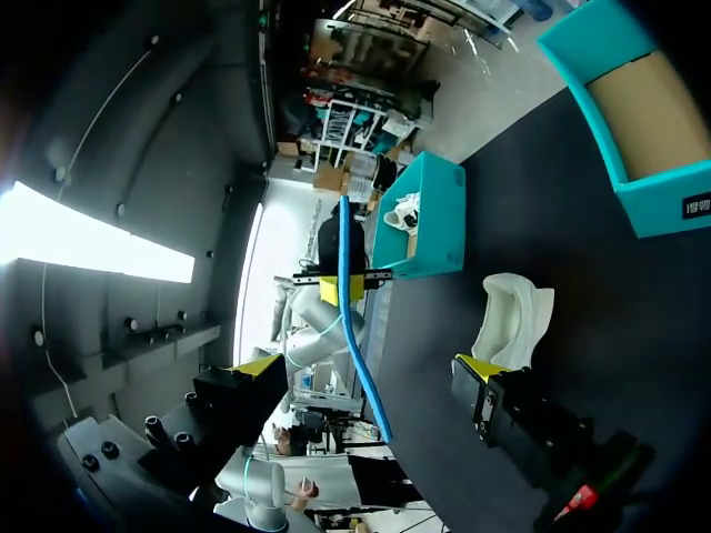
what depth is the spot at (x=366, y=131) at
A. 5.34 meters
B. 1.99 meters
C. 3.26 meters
C
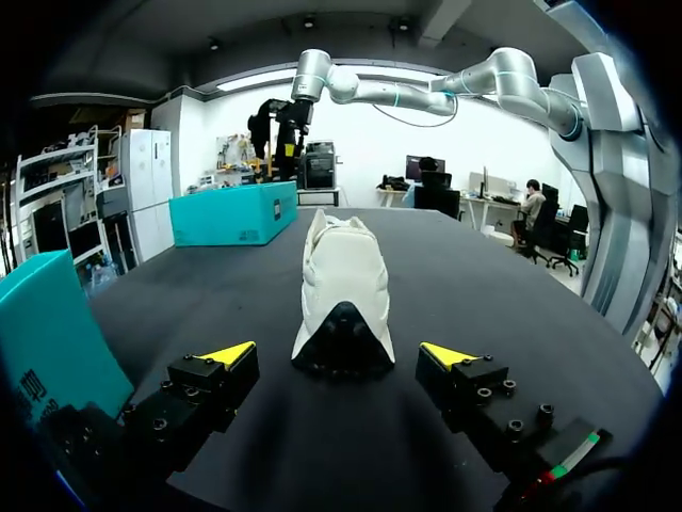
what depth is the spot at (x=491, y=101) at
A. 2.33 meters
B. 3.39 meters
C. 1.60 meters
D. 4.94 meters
A
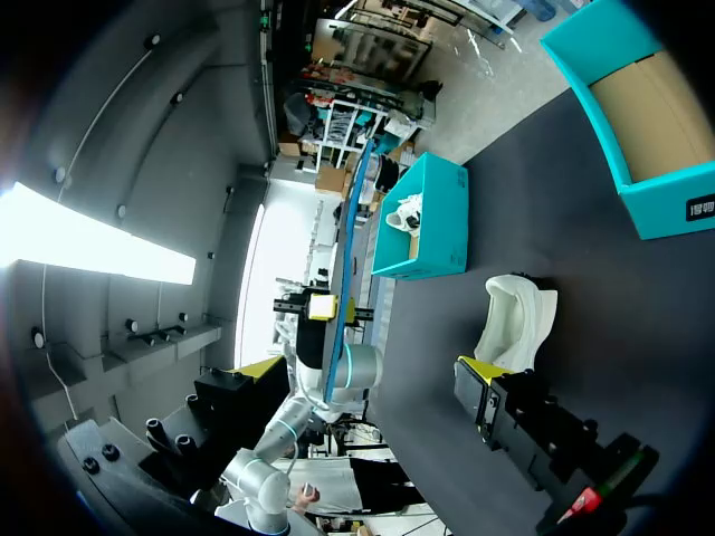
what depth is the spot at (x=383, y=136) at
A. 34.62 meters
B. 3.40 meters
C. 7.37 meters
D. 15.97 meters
B
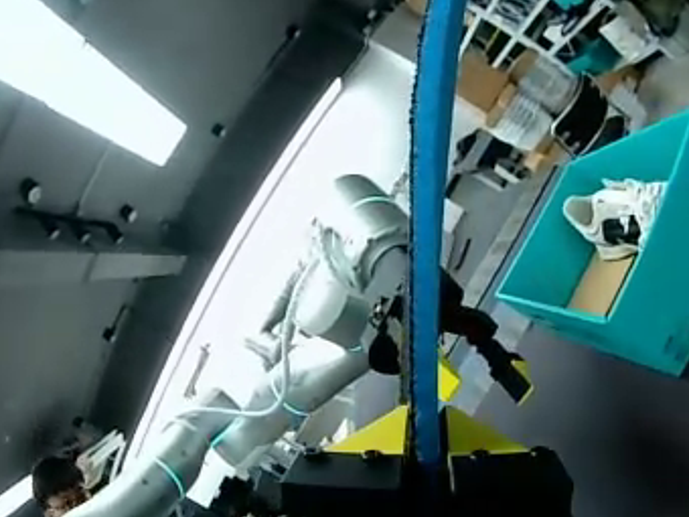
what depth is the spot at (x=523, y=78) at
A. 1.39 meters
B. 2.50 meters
B
